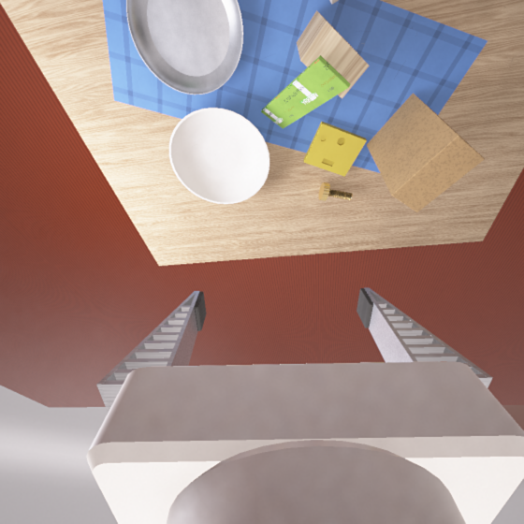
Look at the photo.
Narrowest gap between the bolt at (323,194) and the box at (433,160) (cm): 9
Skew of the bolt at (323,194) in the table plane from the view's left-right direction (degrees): 10
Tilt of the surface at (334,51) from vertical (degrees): 90
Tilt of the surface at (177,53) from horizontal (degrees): 0
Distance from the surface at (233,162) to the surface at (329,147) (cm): 20
